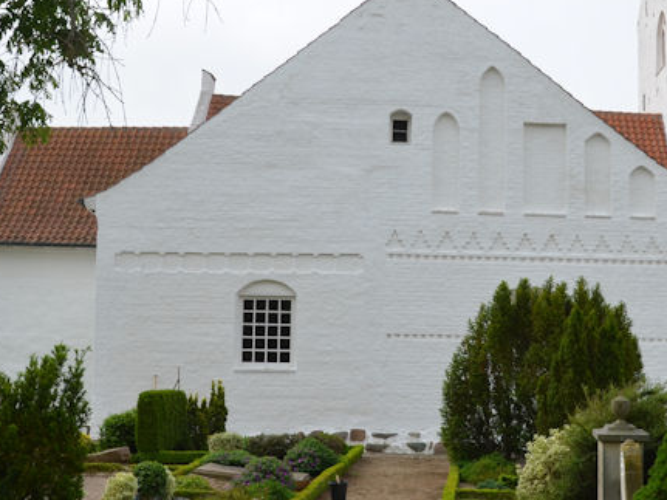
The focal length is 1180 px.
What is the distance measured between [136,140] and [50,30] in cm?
1941

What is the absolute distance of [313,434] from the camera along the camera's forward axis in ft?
66.9

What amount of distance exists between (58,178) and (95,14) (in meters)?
18.2

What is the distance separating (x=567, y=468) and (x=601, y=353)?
3699 millimetres

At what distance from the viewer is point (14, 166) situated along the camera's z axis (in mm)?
27289

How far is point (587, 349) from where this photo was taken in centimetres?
1573

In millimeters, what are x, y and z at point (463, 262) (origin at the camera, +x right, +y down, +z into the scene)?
(2457, 235, 22292)

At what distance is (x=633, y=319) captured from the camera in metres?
21.9

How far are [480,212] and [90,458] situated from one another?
326 inches

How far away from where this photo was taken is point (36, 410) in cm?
1232

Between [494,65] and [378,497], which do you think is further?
[494,65]

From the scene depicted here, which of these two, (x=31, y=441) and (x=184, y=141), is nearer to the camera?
(x=31, y=441)

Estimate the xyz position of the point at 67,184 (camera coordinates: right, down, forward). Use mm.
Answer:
(-5789, -1449, 26735)

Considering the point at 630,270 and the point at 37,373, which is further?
the point at 630,270

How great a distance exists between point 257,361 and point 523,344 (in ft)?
21.7

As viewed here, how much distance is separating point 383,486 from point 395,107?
8490mm

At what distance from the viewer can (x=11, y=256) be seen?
25047mm

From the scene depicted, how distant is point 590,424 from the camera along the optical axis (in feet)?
41.2

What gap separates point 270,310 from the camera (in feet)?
74.1

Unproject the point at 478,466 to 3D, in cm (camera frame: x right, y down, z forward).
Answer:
(203, 300, 1652)

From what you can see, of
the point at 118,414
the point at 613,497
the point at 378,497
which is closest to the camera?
the point at 613,497

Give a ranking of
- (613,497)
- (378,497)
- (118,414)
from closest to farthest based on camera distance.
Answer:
(613,497) < (378,497) < (118,414)

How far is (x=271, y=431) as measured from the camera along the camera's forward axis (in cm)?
2217
